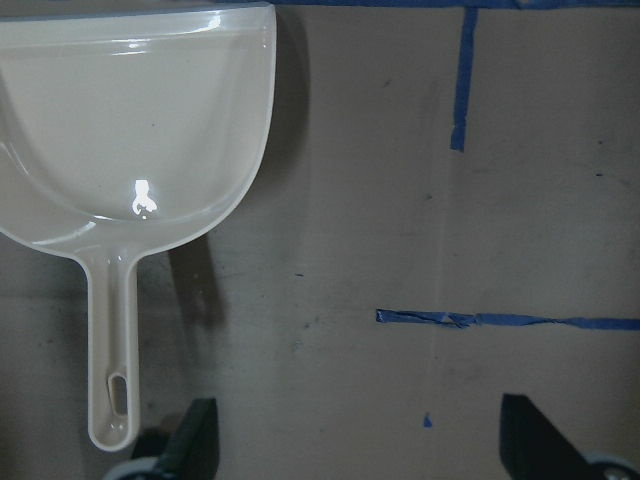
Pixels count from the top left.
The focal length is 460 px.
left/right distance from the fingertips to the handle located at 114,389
14.9 cm left
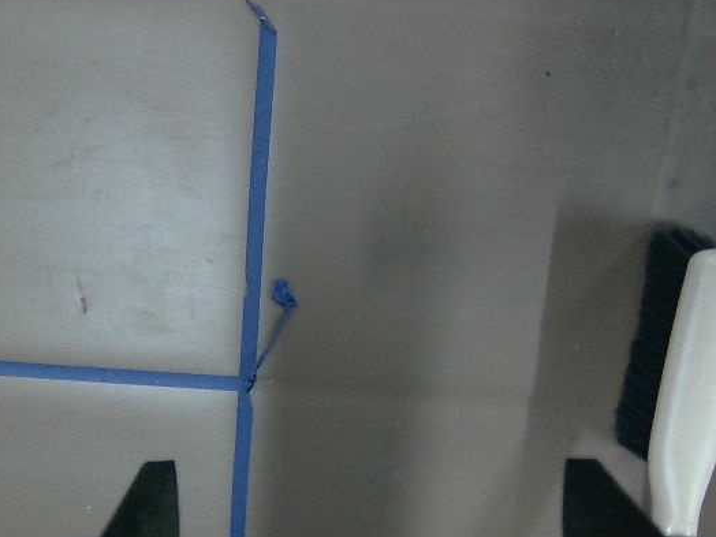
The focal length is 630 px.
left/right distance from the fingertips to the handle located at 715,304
20.1 cm right
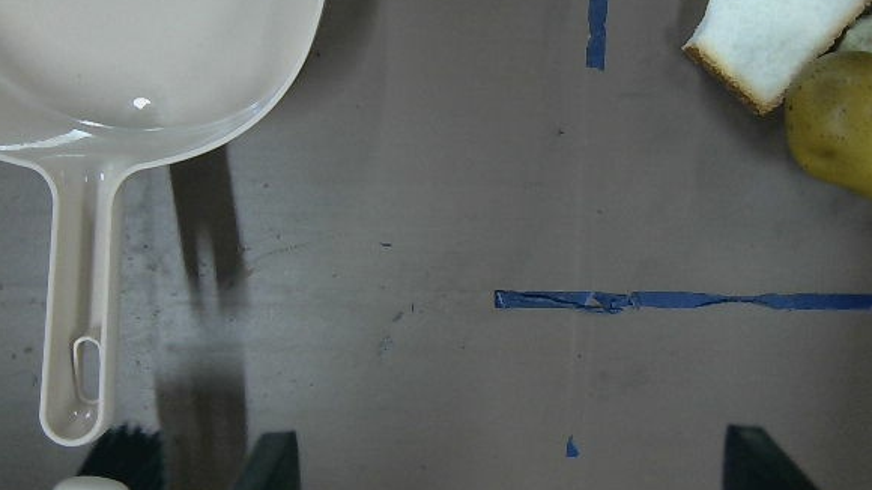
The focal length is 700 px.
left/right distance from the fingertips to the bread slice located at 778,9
16.0 cm right
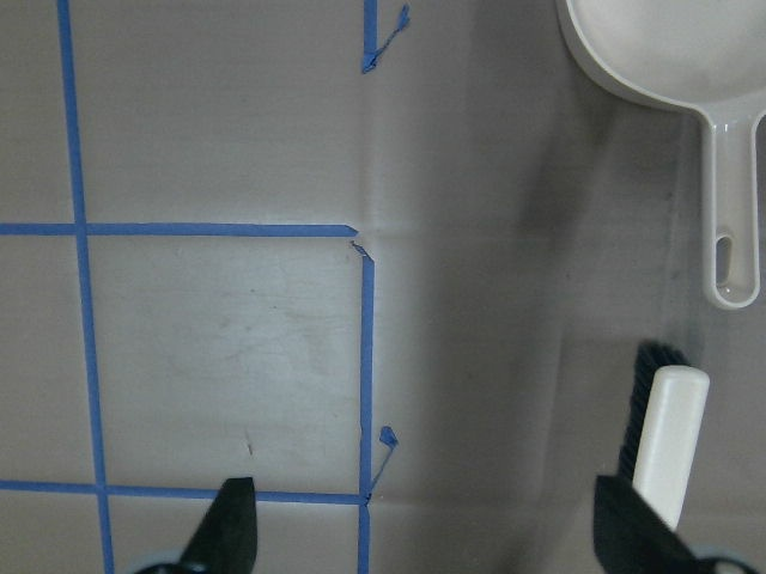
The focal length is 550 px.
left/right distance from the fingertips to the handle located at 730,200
20.8 cm right
